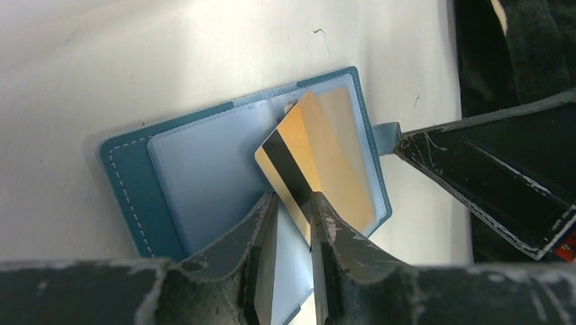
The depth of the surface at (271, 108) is 0.16 m.
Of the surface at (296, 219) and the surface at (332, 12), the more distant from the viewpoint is the surface at (332, 12).
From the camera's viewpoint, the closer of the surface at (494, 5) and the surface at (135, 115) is the surface at (135, 115).
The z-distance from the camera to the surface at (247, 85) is 0.15 m.
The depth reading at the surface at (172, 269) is 0.04 m.
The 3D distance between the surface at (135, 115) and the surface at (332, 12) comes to 0.14 m.
